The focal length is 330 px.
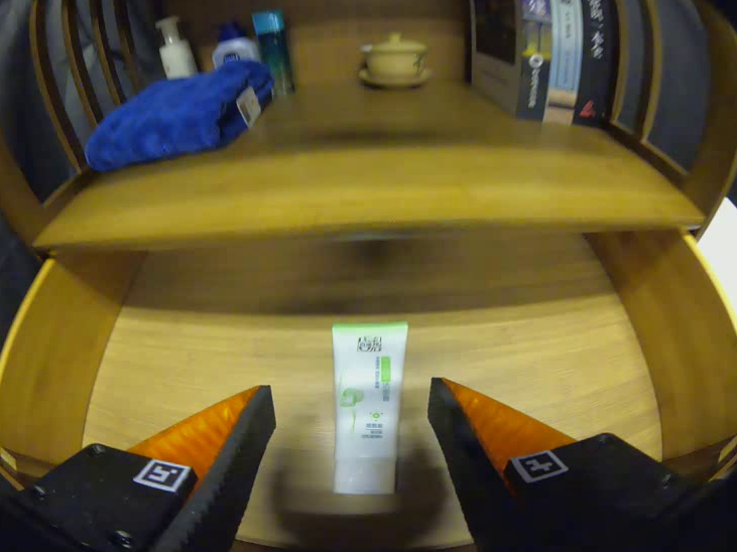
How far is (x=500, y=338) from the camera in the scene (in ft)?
0.78

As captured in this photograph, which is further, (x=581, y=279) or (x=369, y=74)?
(x=369, y=74)

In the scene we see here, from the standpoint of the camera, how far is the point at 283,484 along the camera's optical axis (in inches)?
6.50

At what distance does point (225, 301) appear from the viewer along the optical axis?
26.1cm

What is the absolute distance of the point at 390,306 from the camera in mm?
263

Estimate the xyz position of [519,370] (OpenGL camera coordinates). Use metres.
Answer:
(0.113, -0.081, -0.219)

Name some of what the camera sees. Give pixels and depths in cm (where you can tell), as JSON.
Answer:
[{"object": "countertop", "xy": [359, 177]}, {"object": "blue towel", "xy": [174, 117], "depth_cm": 22.8}, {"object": "saucer", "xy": [395, 82], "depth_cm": 37.0}, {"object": "drawer", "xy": [179, 359], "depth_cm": 22.1}, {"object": "white tube", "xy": [369, 403]}]

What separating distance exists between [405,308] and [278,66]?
41.2 centimetres

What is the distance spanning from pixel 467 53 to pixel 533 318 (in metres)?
0.46

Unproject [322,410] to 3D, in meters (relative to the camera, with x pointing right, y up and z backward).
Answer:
(-0.030, -0.104, -0.204)

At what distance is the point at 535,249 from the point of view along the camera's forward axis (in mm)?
303

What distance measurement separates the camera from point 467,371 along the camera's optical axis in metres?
0.22

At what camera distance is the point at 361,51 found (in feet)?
1.29

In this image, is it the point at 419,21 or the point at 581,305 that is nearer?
the point at 581,305

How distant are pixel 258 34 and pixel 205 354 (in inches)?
18.45

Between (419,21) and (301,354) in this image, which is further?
(419,21)

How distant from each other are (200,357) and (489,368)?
21.7cm

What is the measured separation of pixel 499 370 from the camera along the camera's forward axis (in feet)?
0.72
